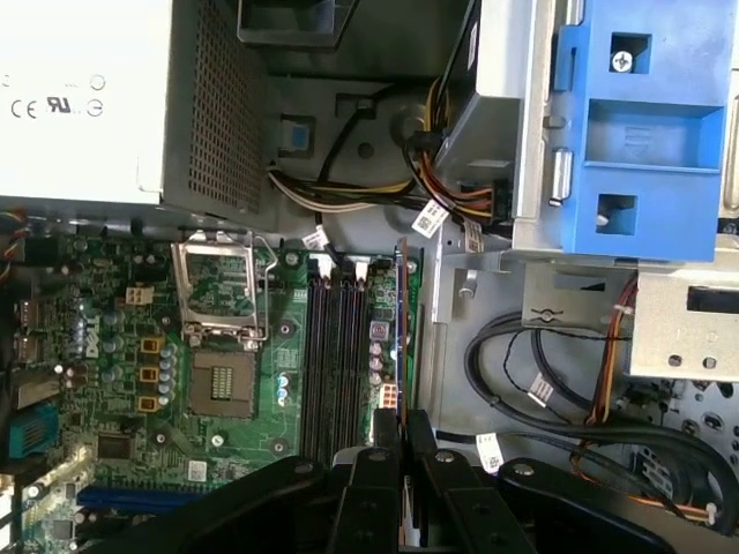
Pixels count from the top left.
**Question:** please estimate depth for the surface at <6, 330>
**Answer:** 9.1 inches.

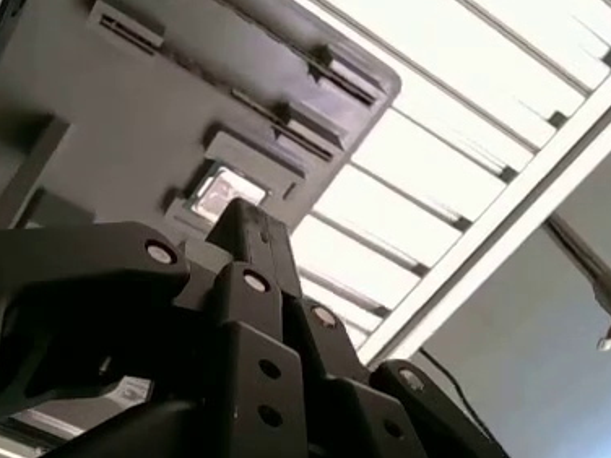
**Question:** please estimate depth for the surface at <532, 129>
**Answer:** 15.1 inches.

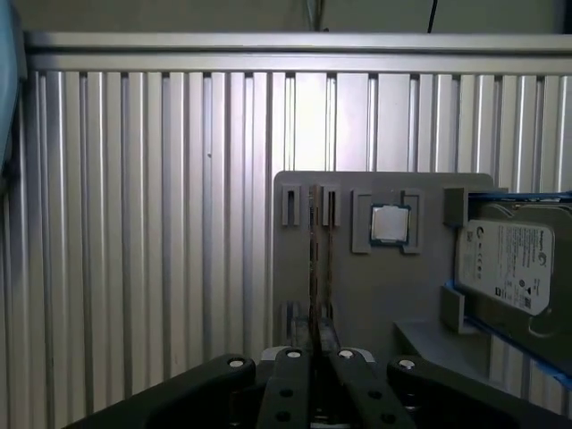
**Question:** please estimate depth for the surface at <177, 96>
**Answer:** 13.2 inches.

